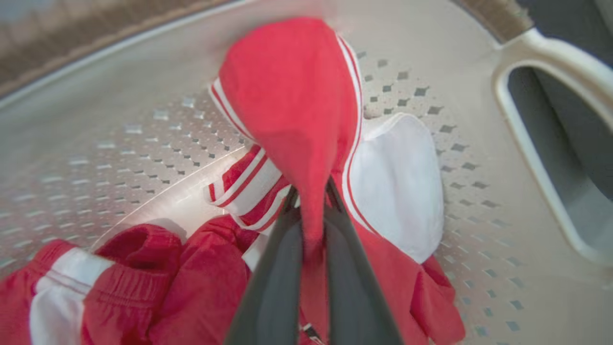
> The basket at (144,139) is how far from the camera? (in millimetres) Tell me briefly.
Roughly 107 mm from the viewpoint.
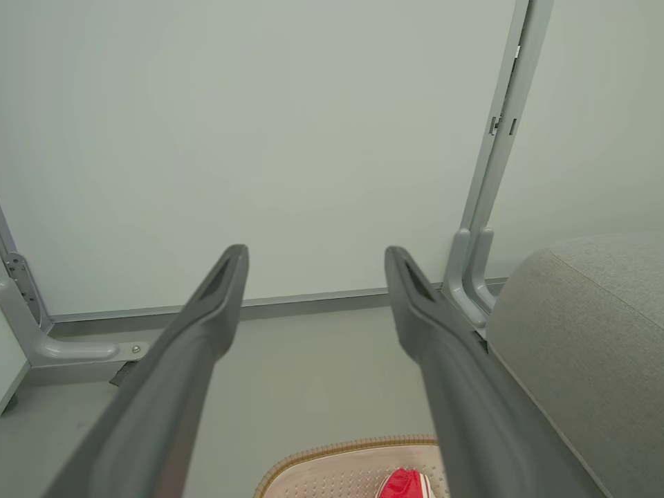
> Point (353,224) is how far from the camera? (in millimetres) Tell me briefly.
Roughly 758 mm from the viewpoint.
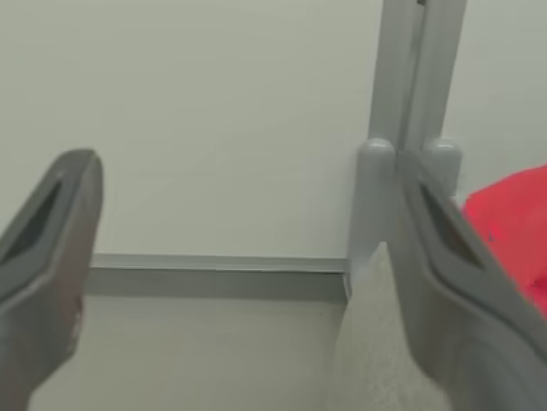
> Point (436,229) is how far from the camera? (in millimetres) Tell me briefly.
Roughly 96 mm from the viewpoint.
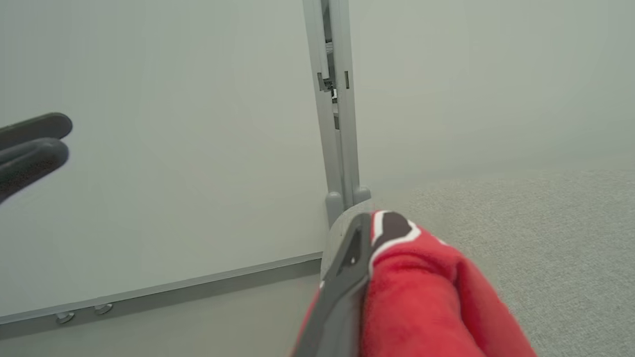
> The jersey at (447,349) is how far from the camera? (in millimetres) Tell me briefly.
Roughly 56 mm from the viewpoint.
